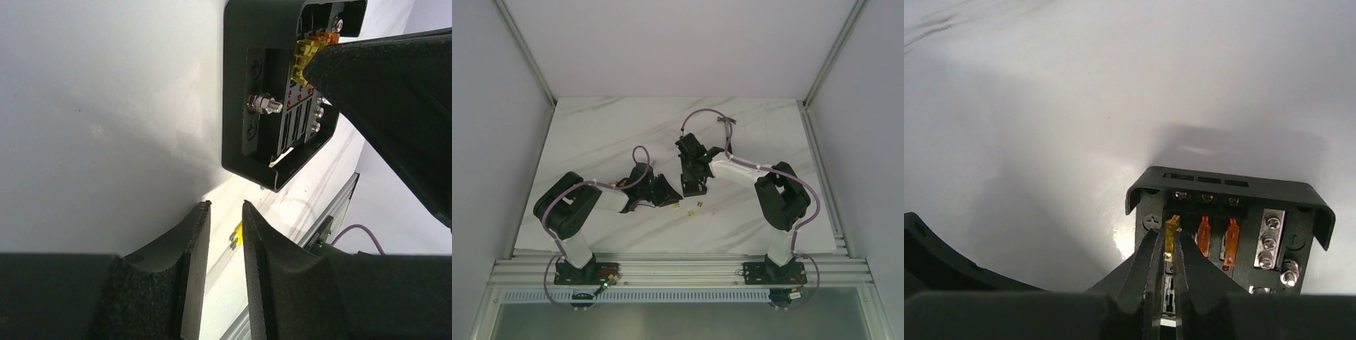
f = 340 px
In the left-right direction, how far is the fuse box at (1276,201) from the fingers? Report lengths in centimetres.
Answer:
Right 5.0cm
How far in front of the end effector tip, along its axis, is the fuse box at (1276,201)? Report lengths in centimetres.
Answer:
1.0cm
